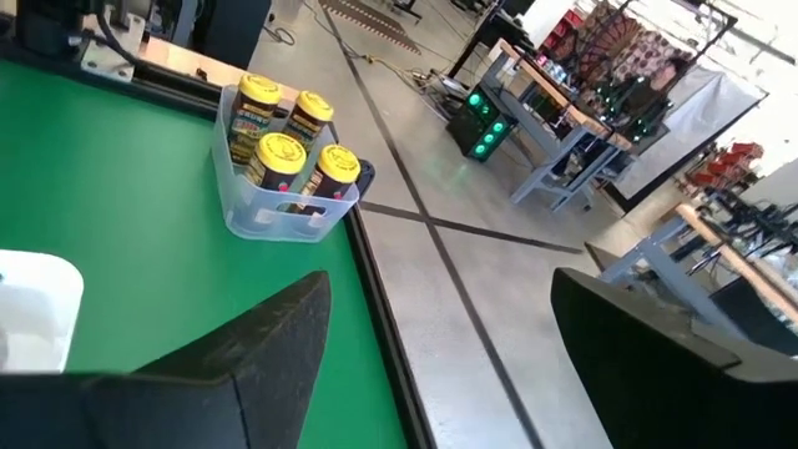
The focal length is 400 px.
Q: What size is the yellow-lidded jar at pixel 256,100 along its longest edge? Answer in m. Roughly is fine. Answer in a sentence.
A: It measures roughly 0.11 m.
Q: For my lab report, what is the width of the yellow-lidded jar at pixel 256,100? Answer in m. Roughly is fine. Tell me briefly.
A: The yellow-lidded jar at pixel 256,100: about 0.04 m.
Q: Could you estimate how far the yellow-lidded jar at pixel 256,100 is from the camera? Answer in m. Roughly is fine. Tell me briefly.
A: Roughly 0.48 m from the viewpoint.
